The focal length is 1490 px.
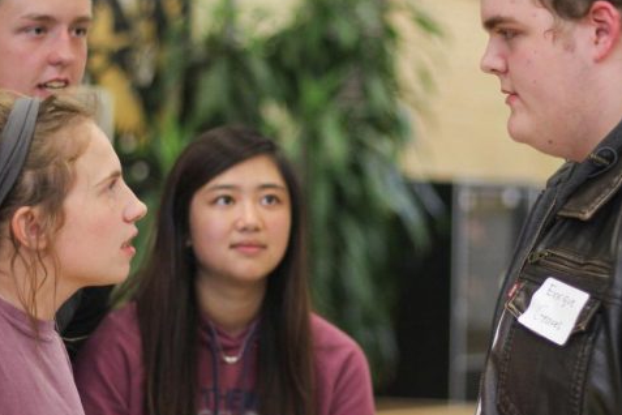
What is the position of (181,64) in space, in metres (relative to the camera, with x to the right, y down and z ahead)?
(-0.70, -0.77, 8.05)

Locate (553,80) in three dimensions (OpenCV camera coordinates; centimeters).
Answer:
(30, -15, 181)

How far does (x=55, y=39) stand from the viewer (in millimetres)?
2526

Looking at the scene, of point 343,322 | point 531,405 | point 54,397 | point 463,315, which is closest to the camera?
point 531,405

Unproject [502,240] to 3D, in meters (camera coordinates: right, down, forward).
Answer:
(1.34, 0.23, 10.38)

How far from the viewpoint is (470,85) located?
11.1m

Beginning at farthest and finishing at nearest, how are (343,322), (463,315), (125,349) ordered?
1. (463,315)
2. (343,322)
3. (125,349)

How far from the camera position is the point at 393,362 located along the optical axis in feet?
31.4

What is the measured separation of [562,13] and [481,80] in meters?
9.54

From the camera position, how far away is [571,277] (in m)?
1.71

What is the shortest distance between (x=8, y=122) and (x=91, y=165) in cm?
13

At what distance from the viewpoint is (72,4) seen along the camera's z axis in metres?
2.56

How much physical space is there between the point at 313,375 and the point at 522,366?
1.12 meters

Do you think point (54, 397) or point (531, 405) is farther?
point (54, 397)

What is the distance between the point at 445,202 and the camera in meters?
9.97

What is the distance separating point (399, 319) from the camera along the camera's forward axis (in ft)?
33.2

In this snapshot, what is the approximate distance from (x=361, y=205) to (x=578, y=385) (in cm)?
651

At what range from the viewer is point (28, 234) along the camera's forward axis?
203 centimetres

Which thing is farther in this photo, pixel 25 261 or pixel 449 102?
pixel 449 102

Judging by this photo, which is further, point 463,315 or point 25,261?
point 463,315

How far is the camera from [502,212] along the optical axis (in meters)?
10.4

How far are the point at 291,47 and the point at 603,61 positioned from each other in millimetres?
6509

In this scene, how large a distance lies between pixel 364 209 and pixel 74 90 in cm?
590
